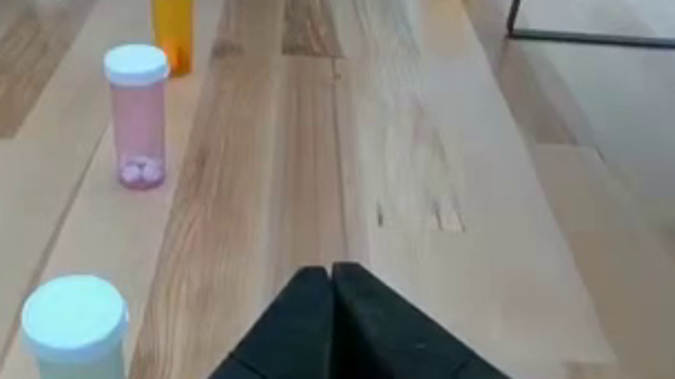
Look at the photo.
Operator: To make 'the pink bottle located at (136,63) is ___ the camera than the white cap located at (71,313)' true, which would you put in the blank, closer to or farther from?
Robot: Farther from.
Operator: To hold on to the white cap located at (71,313) for as long as possible while panning, which way should the camera go, left or right?
Robot: Left.
